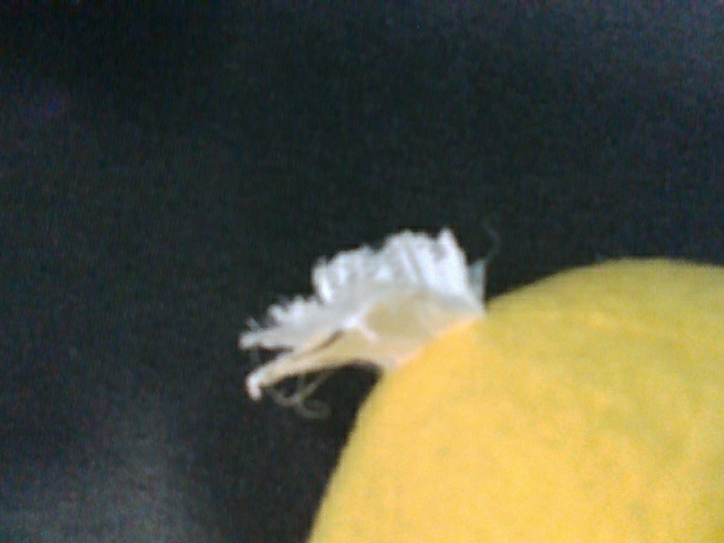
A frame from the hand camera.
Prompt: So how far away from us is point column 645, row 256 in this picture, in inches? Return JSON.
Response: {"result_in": 3.6}

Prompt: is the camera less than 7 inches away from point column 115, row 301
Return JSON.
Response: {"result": true}

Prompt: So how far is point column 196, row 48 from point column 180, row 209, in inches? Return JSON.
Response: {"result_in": 0.9}

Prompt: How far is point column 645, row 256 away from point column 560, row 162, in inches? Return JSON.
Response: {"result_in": 0.7}

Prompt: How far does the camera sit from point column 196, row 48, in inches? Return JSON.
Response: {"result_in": 3.7}

